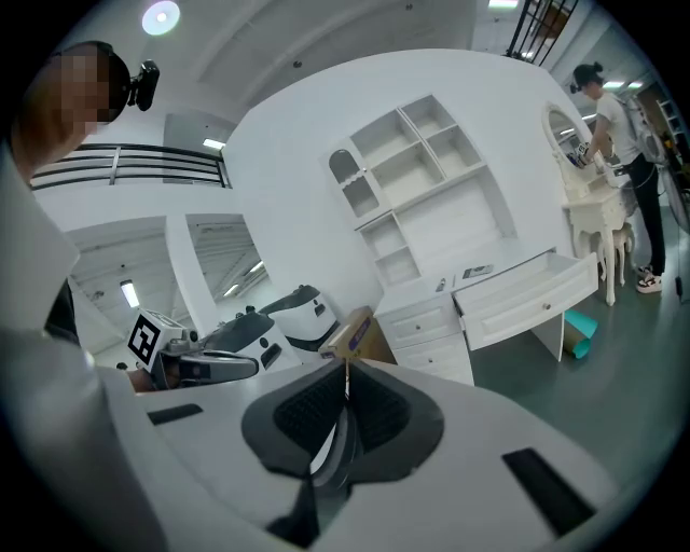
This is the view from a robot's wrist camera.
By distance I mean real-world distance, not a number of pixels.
Prompt: Measure how far point (315, 309) and point (327, 246) are from each other. No need to be exact.
Response: Approx. 0.6 m

Prompt: How far into the scene is point (323, 336), counting from the camera? No need to be exact.
Response: Approx. 1.2 m

Prompt: Can you estimate how far point (477, 308) is from point (286, 316)? No need to be exact.
Response: Approx. 1.2 m

Prompt: Is point (286, 316) at a shallower depth than point (327, 246)? (Y/N)
Response: Y

